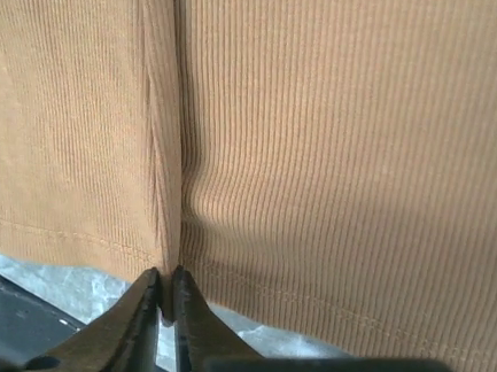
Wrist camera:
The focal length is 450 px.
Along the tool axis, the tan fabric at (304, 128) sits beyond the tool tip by 0.014 m.
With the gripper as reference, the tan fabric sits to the right.
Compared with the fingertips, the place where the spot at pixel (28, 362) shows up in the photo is lower.
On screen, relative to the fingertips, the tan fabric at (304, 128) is higher.
